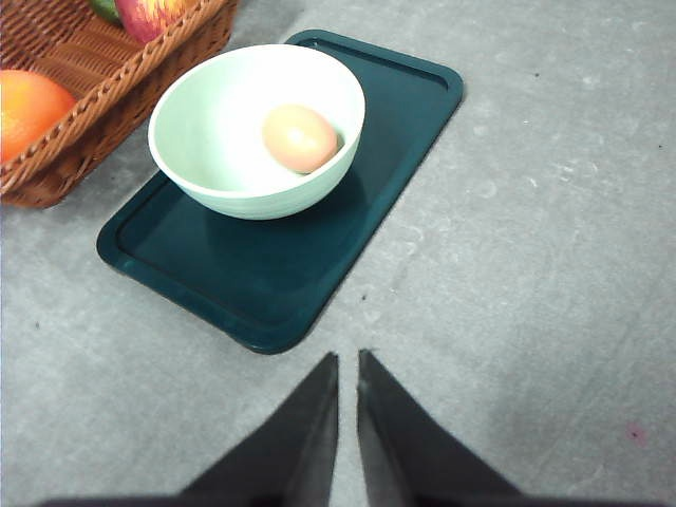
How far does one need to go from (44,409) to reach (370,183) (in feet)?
0.796

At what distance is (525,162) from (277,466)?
0.315 m

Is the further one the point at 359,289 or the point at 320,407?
the point at 359,289

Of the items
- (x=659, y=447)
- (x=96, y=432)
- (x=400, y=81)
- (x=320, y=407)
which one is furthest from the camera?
(x=400, y=81)

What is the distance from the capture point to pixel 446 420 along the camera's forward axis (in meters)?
0.254

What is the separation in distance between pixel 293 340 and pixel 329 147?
124mm

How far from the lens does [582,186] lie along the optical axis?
326mm

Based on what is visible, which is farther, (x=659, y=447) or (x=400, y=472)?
(x=659, y=447)

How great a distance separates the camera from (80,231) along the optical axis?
13.31 inches

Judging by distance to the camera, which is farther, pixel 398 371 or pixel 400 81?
pixel 400 81

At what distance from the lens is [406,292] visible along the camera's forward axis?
0.967ft

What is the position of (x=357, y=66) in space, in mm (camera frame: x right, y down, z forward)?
(9, -157, 403)

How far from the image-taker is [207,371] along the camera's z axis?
0.911ft

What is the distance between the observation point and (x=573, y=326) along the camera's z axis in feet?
0.903

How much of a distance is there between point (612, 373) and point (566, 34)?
295mm

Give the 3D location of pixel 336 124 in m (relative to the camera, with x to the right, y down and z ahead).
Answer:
(-0.007, -0.087, 0.324)

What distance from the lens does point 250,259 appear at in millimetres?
312

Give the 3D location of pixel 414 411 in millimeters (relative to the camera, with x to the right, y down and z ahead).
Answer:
(13, 30, 92)

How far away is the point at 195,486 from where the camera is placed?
0.069m

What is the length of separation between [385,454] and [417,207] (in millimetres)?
260

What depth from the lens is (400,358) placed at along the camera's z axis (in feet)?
0.896

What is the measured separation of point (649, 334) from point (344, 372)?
17.2 cm

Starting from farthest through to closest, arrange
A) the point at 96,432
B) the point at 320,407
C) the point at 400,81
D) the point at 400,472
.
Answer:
the point at 400,81 → the point at 96,432 → the point at 320,407 → the point at 400,472
